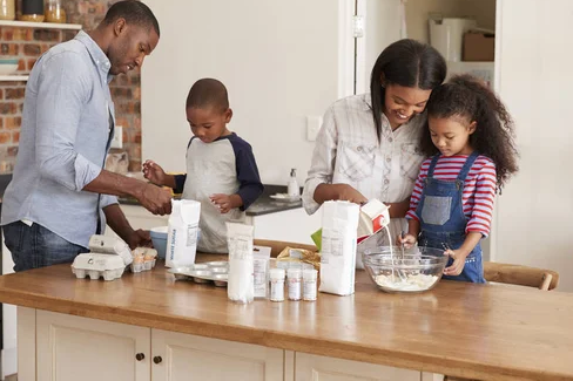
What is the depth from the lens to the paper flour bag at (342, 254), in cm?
260.7
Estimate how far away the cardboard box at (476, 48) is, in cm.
644.5
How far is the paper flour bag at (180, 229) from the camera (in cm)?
291.8
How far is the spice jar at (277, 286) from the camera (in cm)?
256.8
